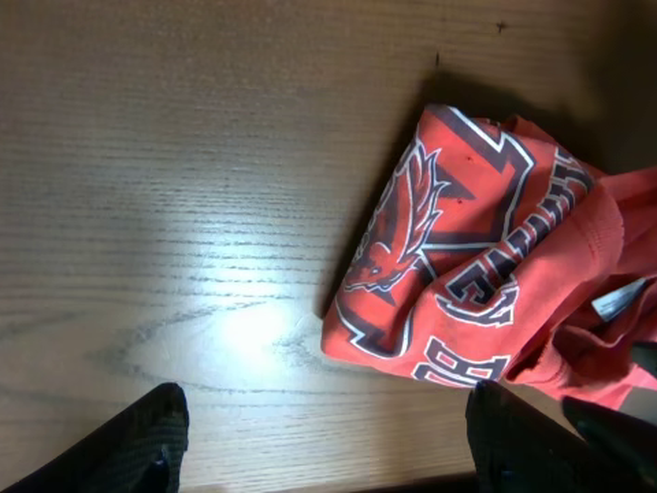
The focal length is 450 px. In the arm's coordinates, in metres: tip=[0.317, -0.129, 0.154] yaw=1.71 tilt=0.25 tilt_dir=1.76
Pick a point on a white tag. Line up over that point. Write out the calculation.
White tag: pixel (613, 301)
Spot straight below the gripper: (252, 182)
Error right in the image: about 0.200 m
Error up in the image: about -0.067 m
Image right, in the arm's axes = (cos(yaw), sin(yaw)) = (cos(1.71), sin(1.71)) = (-0.139, 0.990)
Image up, in the arm's axes = (-sin(yaw), cos(yaw)) = (-0.990, -0.139)
Move = error right * image right + error up * image up = 0.200 * (-0.139, 0.990) + (-0.067) * (-0.990, -0.139) = (0.039, 0.207) m
Goal = tip + move = (0.317, -0.129) + (0.039, 0.207) = (0.356, 0.078) m
Length of the move = sqrt(0.039^2 + 0.207^2) = 0.211 m
Lined up already (within 0.02 m)? 0.211 >= 0.02, so no
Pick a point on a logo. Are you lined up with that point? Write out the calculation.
Logo: pixel (388, 255)
Spot straight below the gripper: (252, 182)
Error right in the image: about 0.067 m
Error up in the image: about -0.035 m
Image right, in the arm's axes = (cos(yaw), sin(yaw)) = (cos(1.71), sin(1.71)) = (-0.139, 0.990)
Image up, in the arm's axes = (-sin(yaw), cos(yaw)) = (-0.990, -0.139)
Move = error right * image right + error up * image up = 0.067 * (-0.139, 0.990) + (-0.035) * (-0.990, -0.139) = (0.025, 0.071) m
Goal = tip + move = (0.317, -0.129) + (0.025, 0.071) = (0.342, -0.058) m
Length of the move = sqrt(0.025^2 + 0.071^2) = 0.075 m
Lined up (within 0.02 m)? 0.075 >= 0.02, so no
